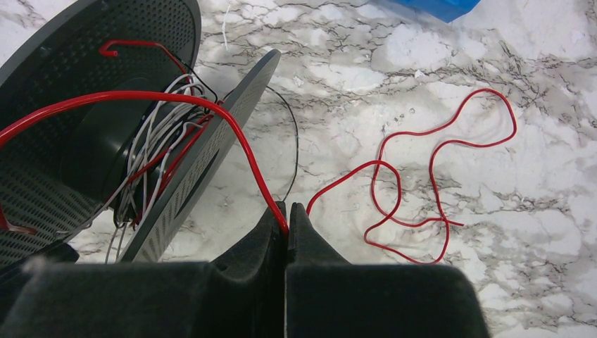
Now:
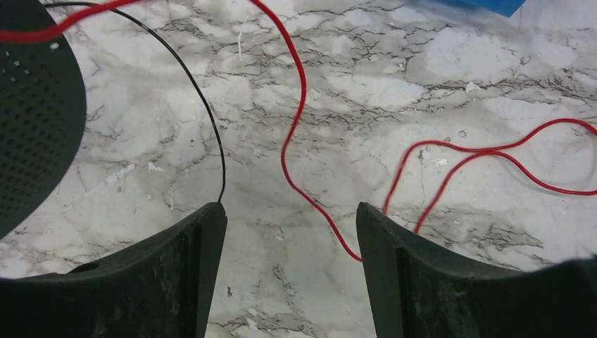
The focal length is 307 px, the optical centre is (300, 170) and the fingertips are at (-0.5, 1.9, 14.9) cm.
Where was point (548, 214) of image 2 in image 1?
[465, 164]
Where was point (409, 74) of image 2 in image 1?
[373, 63]
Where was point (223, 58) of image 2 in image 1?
[209, 47]
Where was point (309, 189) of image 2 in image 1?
[299, 162]
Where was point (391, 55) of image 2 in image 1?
[359, 47]
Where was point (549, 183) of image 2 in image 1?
[466, 143]
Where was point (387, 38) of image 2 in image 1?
[356, 32]
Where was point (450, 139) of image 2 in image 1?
[403, 115]
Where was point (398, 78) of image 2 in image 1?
[365, 67]
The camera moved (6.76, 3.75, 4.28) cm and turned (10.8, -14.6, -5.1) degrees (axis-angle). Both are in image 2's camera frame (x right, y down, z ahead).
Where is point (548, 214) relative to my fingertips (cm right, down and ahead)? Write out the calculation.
In image 1: (465, 164)
Lens distortion: small
With the camera's turn undone = (465, 164) rotated by (-10.8, 14.6, 5.1) degrees = (587, 250)
Disparity in x = 587 - 548 = 39 px
Pixels from centre = 587 - 300 = 287 px
Depth = (focal length * move right - pixels from centre * move ahead) / disparity = (307 * 6.76 - 287 * 4.28) / 39 = (2075.32 - 1228.36) / 39 = 846.96 / 39 = 21.7 cm
Right of the camera ~ 17.9 cm
Down from the camera ~ 3.1 cm
From the fingertips = (right, down, depth) - fingertips = (17.9, 3.1, 21.7) - (-0.5, 1.9, 14.9) = (18.4, 1.2, 6.8) cm
Between the fingers? no
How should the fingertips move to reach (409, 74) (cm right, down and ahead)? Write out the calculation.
In image 1: (373, 63)
Lens distortion: small
With the camera's turn undone = (373, 63) rotated by (-10.8, 14.6, 5.1) degrees = (465, 128)
Disparity in x = 465 - 409 = 56 px
Pixels from centre = 465 - 300 = 165 px
Depth = (focal length * move right - pixels from centre * move ahead) / disparity = (307 * 6.76 - 165 * 4.28) / 56 = (2075.32 - 706.2) / 56 = 1369.12 / 56 = 24.4 cm
Right of the camera ~ 8.8 cm
Down from the camera ~ -7.8 cm
From the fingertips = (right, down, depth) - fingertips = (8.8, -7.8, 24.4) - (-0.5, 1.9, 14.9) = (9.3, -9.7, 9.5) cm
Between the fingers? no
